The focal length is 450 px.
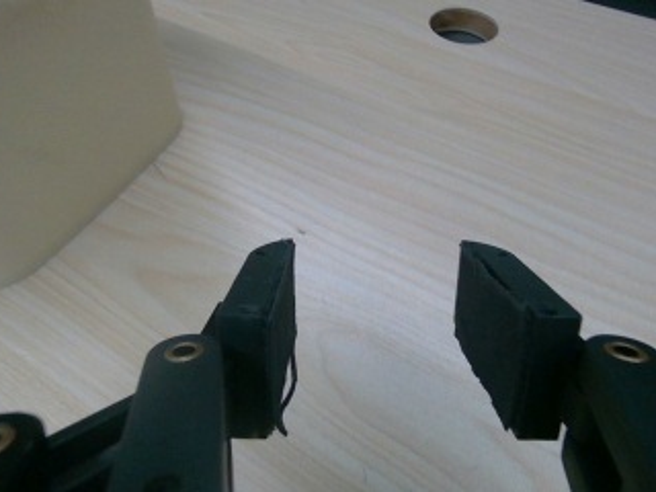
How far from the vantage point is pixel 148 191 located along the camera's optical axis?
0.228 meters

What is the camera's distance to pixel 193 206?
0.731 ft

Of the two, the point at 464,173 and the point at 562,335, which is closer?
the point at 562,335

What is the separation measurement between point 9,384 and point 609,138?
1.043 feet

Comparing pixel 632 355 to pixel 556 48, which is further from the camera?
pixel 556 48

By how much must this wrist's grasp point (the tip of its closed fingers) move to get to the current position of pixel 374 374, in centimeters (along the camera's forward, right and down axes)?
(6.3, 0.7, 4.4)

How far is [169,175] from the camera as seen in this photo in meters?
0.235

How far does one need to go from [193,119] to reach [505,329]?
229 mm

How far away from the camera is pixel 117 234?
0.213 metres

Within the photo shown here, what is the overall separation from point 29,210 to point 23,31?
7.0cm

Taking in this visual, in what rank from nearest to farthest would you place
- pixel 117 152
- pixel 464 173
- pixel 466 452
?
pixel 466 452, pixel 117 152, pixel 464 173

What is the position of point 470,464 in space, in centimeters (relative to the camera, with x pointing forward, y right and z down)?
(15.7, 5.1, 7.8)

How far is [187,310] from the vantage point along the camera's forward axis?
191mm

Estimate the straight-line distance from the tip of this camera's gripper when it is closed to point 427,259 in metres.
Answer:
0.099

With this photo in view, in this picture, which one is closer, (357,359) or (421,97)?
(357,359)

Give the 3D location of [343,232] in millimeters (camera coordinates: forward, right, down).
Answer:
(214, 8, -6)

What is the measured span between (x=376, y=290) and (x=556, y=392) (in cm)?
12.4

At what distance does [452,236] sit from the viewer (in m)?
0.212

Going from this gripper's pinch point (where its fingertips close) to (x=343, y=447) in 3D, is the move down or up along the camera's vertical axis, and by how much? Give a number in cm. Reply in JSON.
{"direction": "down", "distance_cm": 6.6}

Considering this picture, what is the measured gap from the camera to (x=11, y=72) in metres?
0.154

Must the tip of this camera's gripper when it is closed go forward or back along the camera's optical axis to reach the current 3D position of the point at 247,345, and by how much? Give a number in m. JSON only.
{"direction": "back", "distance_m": 0.040}

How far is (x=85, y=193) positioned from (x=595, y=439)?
0.214 m

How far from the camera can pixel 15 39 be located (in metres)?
0.150

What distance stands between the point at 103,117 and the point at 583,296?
0.744ft

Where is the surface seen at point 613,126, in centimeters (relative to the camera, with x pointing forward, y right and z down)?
(25.8, 16.9, -7.1)

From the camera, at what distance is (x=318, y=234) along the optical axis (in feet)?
0.697

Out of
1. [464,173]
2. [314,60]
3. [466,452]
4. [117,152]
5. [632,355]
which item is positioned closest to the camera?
[632,355]
